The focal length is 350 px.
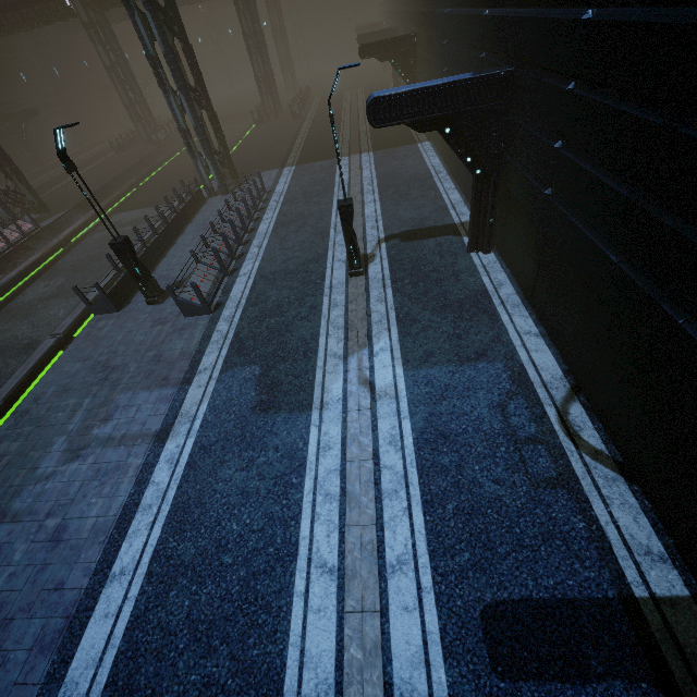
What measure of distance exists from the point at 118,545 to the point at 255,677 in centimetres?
367

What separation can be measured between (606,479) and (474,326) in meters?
4.51

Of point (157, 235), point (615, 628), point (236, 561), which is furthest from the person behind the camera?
point (157, 235)

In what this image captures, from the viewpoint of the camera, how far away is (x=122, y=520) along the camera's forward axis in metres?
7.07

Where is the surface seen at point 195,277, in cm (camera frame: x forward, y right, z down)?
(1258, -552, -257)

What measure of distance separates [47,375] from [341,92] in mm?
43430

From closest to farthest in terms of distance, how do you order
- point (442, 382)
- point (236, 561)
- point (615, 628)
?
point (615, 628)
point (236, 561)
point (442, 382)

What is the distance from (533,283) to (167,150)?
40301 millimetres

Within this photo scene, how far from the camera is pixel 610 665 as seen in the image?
4.51m

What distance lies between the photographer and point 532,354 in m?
8.36

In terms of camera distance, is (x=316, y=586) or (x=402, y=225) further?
(x=402, y=225)

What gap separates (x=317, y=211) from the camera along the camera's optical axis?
54.6ft

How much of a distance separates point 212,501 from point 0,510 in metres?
5.04

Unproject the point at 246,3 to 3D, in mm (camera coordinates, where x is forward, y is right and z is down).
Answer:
(29281, -8556, -28961)

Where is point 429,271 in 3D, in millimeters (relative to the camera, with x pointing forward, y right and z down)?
(11547, 2688, -2544)

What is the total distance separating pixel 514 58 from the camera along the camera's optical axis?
8.81 metres

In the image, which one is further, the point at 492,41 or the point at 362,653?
the point at 492,41

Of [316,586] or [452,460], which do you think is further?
[452,460]

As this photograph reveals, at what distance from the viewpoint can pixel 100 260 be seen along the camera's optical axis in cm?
1956

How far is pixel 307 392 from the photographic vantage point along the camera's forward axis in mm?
8680

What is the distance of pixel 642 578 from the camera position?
5.08 m

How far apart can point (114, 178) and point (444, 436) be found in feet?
112

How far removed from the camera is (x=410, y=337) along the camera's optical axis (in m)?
9.48
